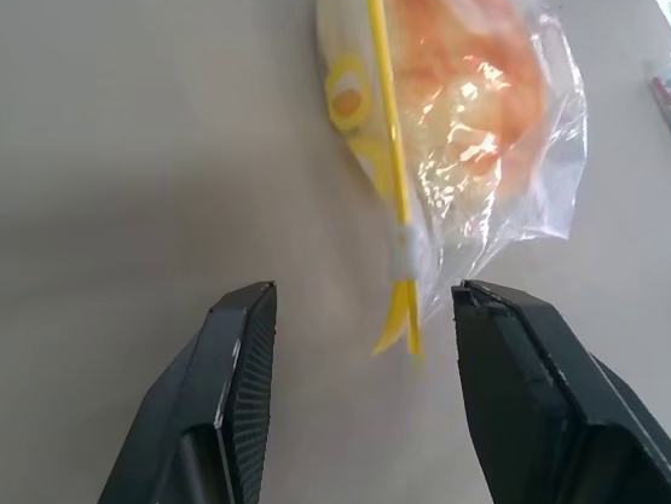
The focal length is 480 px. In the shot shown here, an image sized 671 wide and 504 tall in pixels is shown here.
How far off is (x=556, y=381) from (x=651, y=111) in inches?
15.54

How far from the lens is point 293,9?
0.151 metres

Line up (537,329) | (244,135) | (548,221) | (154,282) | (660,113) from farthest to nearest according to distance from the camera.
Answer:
1. (660,113)
2. (548,221)
3. (244,135)
4. (154,282)
5. (537,329)

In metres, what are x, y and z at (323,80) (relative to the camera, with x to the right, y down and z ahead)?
(-0.004, -0.053, 0.147)

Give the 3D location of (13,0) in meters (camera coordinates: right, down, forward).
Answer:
(-0.070, -0.055, 0.101)

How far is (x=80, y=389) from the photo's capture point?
3.19 inches

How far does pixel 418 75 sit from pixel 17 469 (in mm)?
128

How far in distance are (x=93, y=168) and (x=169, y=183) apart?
1.6 centimetres

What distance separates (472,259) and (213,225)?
0.237 ft

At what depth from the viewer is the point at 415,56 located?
136mm

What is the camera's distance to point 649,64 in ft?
1.370

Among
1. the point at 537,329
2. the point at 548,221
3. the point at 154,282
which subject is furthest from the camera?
the point at 548,221

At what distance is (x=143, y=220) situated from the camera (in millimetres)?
100

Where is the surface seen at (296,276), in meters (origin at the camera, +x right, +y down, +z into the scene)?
(-0.010, 0.006, 0.118)

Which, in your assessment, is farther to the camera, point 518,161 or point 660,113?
point 660,113

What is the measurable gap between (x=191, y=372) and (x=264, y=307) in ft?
0.091

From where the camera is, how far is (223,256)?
107 millimetres

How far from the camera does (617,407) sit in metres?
0.063

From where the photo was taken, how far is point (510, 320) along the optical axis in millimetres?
77

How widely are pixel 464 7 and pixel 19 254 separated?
135 millimetres

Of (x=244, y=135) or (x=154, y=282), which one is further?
(x=244, y=135)

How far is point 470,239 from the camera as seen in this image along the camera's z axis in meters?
0.135

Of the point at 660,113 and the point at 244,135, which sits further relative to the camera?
the point at 660,113
